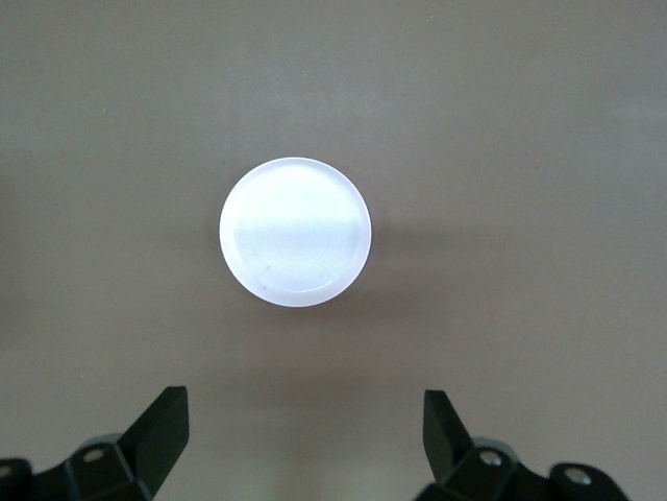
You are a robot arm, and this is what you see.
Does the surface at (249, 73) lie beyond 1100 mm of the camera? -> No
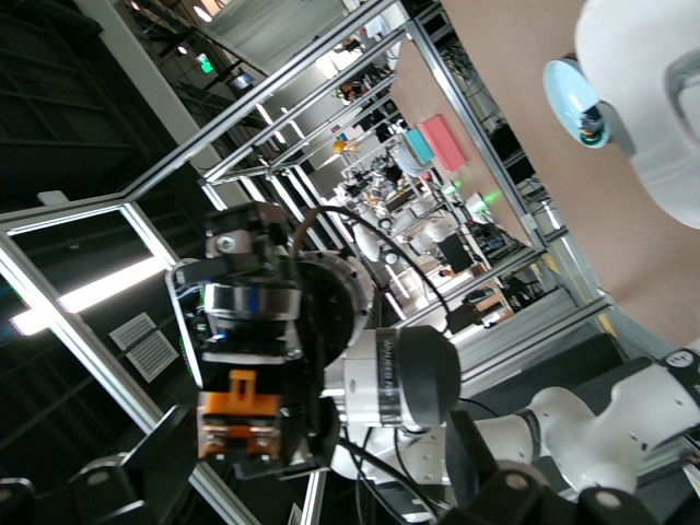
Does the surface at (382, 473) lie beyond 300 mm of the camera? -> Yes
